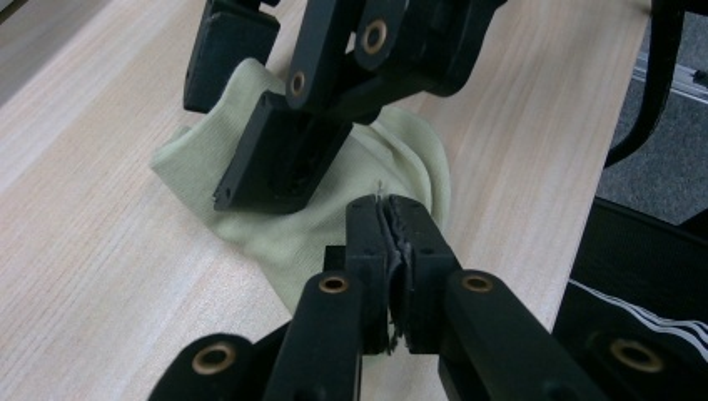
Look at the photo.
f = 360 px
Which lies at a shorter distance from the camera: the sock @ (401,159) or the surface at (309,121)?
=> the surface at (309,121)
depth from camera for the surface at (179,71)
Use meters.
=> 0.151 m
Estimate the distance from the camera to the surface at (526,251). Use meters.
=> 0.126 m
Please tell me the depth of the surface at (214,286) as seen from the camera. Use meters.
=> 0.120 m
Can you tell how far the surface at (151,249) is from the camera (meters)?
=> 0.124 m
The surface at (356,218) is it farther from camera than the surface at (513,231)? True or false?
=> false
